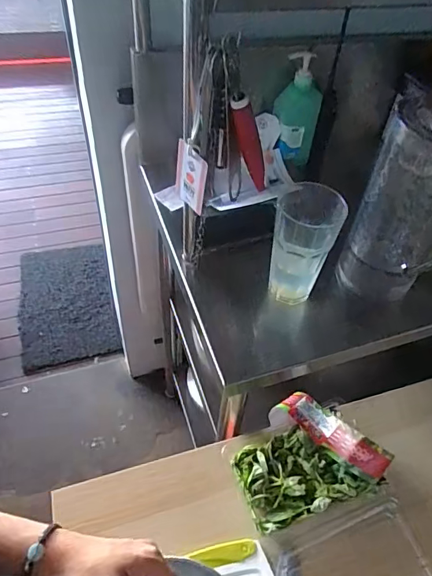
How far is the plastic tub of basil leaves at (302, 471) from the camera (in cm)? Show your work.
Opposite edges: (251, 514), (393, 454)
Real size ≈ 21.2 cm
Size in the image = √((393 - 251)² + (514 - 454)²) = 154 px
Focal length ≈ 440 px
Distance = focal length · real size / size in the image = 440 · 21.2 / 154 = 60.6 cm
